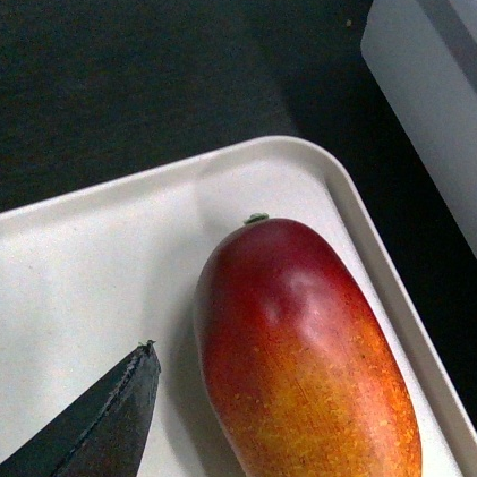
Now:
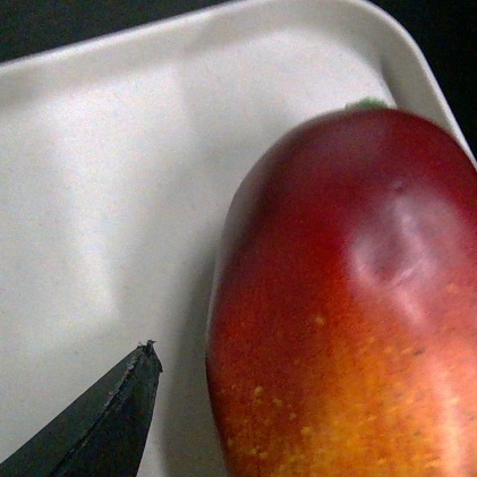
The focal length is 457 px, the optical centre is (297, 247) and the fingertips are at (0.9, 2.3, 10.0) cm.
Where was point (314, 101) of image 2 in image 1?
[281, 204]
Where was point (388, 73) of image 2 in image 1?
[329, 185]
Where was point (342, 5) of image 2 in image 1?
[297, 145]
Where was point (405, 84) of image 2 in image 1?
[339, 192]
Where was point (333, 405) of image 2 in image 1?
[274, 388]
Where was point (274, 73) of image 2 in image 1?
[256, 186]
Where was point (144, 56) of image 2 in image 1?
[171, 180]
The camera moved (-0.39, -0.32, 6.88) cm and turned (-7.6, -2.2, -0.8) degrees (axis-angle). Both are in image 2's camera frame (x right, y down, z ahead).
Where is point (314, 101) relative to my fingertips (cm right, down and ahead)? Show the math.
Same point in image 1: (281, 204)
Lens distortion: small
Corrected for the turn = (281, 204) rotated by (7.6, 2.2, 0.8) degrees = (299, 142)
Parallax in y = 142 - 101 = 41 px
Pixels from centre = 142 - 247 = -105 px
Depth = (focal length * move down - pixels from centre * move ahead) / parallax = (457 * (-0.32) - (-105) * 6.88) / 41 = (-146.24 - (-722.4)) / 41 = 576.16 / 41 = 14.1 cm
Right of the camera = (x - centre x) * depth / focal length = (314 - 297) * 14.1 / 457 = 0.5 cm
Down from the camera = (y - centre y) * depth / focal length = (101 - 247) * 14.1 / 457 = -4.5 cm
Offset = (right, down, depth) - fingertips = (0.5, -4.5, 14.1) - (0.9, 2.3, 10.0) = (-0.4, -6.8, 4.1) cm
Between the fingers? no
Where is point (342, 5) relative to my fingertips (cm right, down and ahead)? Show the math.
Same point in image 1: (297, 145)
Lens distortion: small
Corrected for the turn = (297, 145) rotated by (7.6, 2.2, 0.8) degrees = (317, 79)
Parallax in y = 79 - 5 = 74 px
Pixels from centre = 79 - 247 = -168 px
Depth = (focal length * move down - pixels from centre * move ahead) / parallax = (457 * (-0.32) - (-168) * 6.88) / 74 = (-146.24 - (-1155.84)) / 74 = 1009.6 / 74 = 13.6 cm
Right of the camera = (x - centre x) * depth / focal length = (342 - 297) * 13.6 / 457 = 1.3 cm
Down from the camera = (y - centre y) * depth / focal length = (5 - 247) * 13.6 / 457 = -7.2 cm
Offset = (right, down, depth) - fingertips = (1.3, -7.2, 13.6) - (0.9, 2.3, 10.0) = (0.4, -9.5, 3.6) cm
Between the fingers? no
